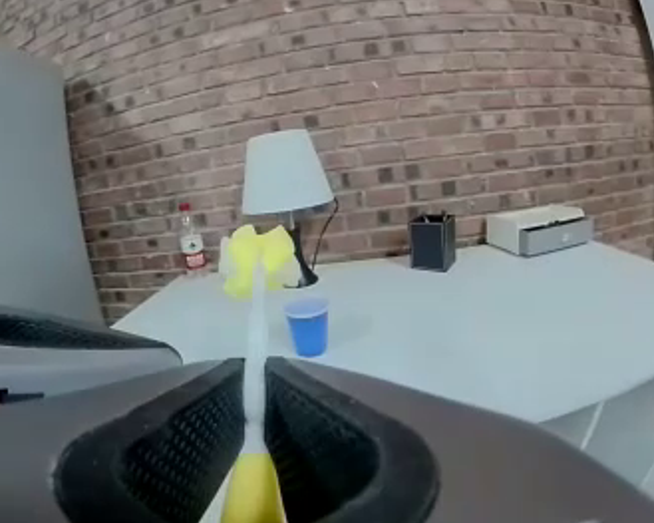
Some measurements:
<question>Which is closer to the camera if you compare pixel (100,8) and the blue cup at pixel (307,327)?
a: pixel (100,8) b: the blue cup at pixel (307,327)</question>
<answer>b</answer>
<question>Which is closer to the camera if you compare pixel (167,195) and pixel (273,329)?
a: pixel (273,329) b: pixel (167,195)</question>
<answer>a</answer>
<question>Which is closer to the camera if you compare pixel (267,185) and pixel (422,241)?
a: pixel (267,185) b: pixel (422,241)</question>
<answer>a</answer>
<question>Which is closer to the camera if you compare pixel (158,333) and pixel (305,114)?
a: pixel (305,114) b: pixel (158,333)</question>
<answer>b</answer>
